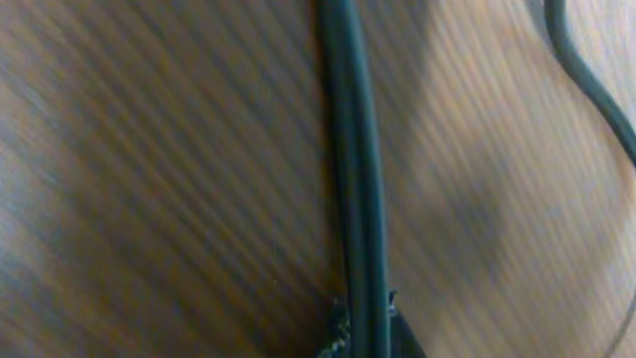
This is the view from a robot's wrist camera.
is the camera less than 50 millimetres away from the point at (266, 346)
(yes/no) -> No.
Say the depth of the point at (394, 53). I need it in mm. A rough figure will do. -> 96 millimetres.
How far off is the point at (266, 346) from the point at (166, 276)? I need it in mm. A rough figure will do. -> 24 millimetres.
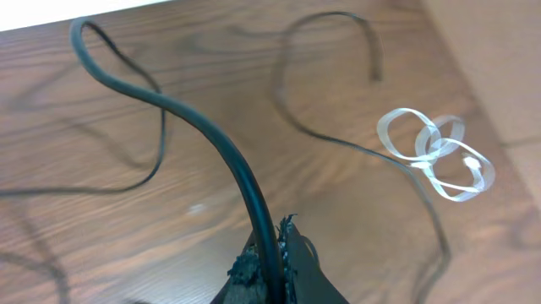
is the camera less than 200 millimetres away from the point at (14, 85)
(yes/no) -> No.
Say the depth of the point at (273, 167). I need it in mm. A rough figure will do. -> 392 millimetres.
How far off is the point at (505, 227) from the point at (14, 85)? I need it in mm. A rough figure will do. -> 753 millimetres.
